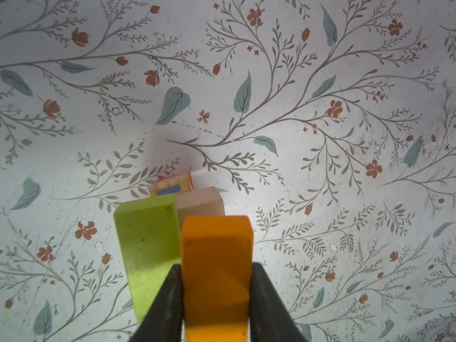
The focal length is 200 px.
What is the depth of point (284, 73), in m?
0.180
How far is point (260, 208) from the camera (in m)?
0.194
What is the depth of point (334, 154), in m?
0.199
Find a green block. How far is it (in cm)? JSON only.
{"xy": [145, 218], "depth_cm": 10.1}
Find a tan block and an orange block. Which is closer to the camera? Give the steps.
Tan block: pixel (202, 202), depth ≈ 12.4 cm
Orange block: pixel (215, 238), depth ≈ 7.8 cm
Compare the depths: 7.8 < 12.4
Closer: orange block
